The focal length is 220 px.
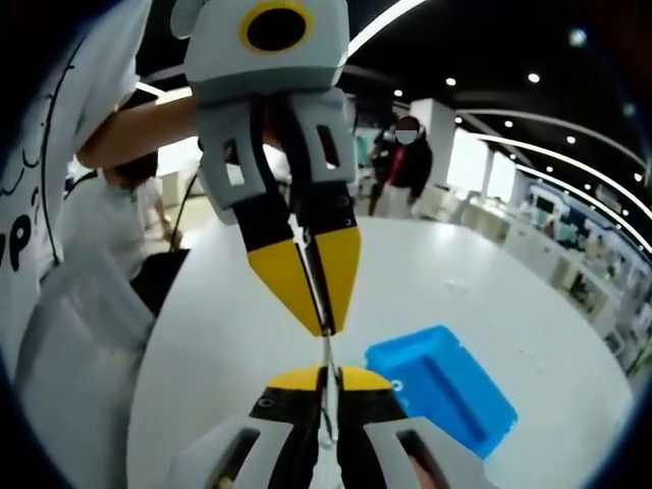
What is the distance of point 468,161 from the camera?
3148 millimetres

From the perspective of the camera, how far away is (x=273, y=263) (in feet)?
0.317

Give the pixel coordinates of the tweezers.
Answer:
(326, 351)

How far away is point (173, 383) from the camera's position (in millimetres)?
177

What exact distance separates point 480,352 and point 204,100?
0.445 meters

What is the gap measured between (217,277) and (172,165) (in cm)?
367.1

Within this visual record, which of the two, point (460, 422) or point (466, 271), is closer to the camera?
point (460, 422)

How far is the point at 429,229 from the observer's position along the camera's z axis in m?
0.808

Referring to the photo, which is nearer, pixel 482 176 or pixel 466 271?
pixel 466 271

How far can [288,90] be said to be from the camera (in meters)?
0.088

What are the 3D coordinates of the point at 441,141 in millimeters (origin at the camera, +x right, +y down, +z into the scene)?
(1798, -1886, 2733)

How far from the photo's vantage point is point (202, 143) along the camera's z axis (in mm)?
83

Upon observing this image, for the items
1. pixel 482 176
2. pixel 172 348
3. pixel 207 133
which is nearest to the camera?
pixel 207 133

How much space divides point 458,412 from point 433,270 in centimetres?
37.9

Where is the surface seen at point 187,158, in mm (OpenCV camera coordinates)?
(-2303, -1646, 2695)

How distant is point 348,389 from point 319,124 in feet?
0.419

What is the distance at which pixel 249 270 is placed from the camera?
0.414m

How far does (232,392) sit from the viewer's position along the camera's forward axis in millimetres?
193
